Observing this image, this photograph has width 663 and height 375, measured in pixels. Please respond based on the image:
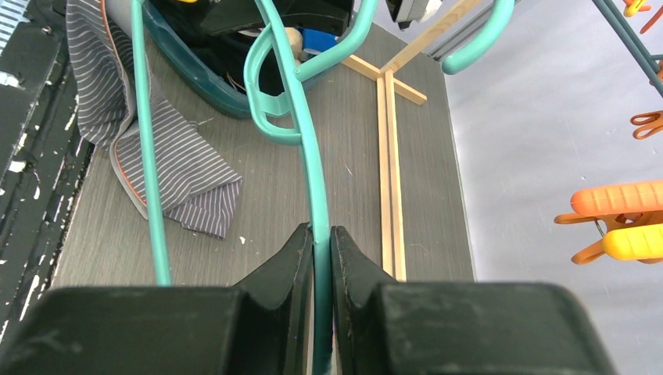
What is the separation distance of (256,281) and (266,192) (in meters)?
0.429

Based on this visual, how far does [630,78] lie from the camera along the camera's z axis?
0.595 m

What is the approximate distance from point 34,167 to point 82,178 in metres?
0.043

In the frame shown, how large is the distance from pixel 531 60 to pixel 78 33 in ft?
2.744

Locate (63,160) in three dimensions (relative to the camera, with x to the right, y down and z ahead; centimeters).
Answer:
(-29.4, -3.5, 37.3)

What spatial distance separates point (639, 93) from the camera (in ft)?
1.899

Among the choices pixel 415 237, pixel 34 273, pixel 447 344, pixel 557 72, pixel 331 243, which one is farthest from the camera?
pixel 557 72

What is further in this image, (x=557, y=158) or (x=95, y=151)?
(x=557, y=158)

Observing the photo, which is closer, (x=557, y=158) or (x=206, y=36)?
(x=206, y=36)

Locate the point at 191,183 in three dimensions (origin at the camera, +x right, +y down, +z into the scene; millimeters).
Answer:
(-169, -11, 423)

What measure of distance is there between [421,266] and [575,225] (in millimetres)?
288

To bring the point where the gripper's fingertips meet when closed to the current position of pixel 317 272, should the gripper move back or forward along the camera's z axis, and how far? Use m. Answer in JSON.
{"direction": "back", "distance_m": 0.036}

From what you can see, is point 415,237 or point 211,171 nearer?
point 211,171

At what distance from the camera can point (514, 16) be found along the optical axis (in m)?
0.820

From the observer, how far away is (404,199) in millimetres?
675

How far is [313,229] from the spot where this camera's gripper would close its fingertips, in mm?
25

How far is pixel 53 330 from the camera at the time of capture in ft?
0.101

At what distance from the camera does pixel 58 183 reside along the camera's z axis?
36.4cm

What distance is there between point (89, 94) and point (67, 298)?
1.426 ft

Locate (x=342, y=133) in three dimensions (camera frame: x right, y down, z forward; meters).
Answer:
(0.028, -0.108, 0.637)

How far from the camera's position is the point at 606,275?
1.825 ft

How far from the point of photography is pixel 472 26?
889mm

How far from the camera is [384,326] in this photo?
0.102 feet

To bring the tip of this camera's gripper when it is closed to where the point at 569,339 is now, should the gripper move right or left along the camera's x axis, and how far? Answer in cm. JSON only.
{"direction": "right", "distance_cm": 2.5}

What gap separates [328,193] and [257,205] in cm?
13.3

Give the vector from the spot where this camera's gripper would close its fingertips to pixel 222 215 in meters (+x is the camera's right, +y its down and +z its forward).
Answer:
(-0.134, 0.013, 0.293)

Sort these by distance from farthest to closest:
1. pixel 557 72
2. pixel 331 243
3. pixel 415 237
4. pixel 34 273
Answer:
pixel 557 72, pixel 415 237, pixel 34 273, pixel 331 243
